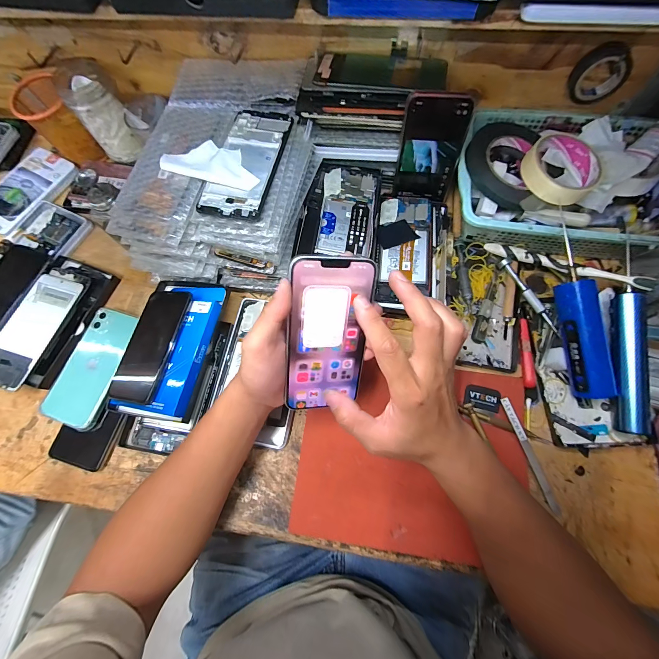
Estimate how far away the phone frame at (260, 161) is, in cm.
35.1
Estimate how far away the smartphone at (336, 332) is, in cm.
29.0
